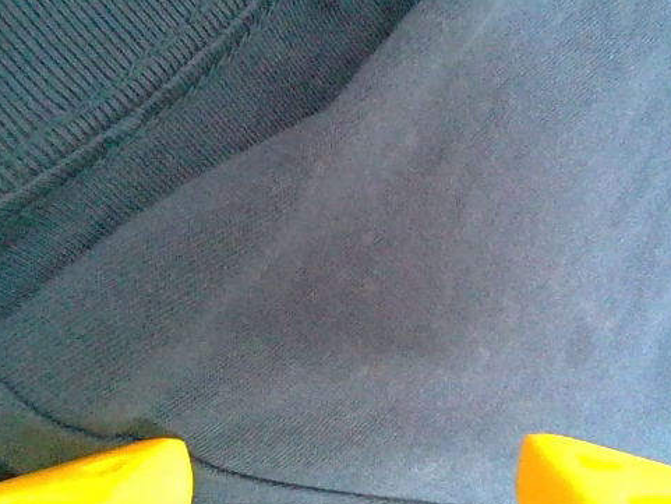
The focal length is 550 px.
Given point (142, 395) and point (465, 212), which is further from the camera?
point (465, 212)

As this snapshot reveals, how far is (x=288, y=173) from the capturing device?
0.279 ft

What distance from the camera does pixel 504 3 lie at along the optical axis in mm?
95

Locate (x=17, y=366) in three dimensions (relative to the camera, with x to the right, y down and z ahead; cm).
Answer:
(-4.4, 1.6, 7.5)

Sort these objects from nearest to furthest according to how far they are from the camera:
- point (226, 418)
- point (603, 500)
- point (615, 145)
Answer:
point (603, 500) < point (226, 418) < point (615, 145)

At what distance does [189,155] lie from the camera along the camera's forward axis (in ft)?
0.26

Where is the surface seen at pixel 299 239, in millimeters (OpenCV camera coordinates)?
(-6, -2, 88)

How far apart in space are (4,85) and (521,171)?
8.7 cm

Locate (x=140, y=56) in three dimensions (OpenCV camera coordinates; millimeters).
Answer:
(-26, -26, 72)

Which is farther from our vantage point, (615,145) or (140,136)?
(615,145)

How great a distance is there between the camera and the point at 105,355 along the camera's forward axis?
78 millimetres

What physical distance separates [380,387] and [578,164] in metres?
0.06

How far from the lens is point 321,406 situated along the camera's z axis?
98 mm

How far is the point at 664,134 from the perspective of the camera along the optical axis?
124mm

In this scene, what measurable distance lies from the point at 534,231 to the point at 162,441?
81mm

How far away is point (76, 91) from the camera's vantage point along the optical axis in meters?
0.07

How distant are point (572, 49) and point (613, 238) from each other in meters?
0.04

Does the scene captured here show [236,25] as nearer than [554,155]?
Yes

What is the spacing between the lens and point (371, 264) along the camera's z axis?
9.9 cm

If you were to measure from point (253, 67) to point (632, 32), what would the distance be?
0.08 meters

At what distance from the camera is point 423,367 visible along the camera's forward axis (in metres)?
0.11

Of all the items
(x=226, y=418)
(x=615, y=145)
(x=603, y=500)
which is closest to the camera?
(x=603, y=500)
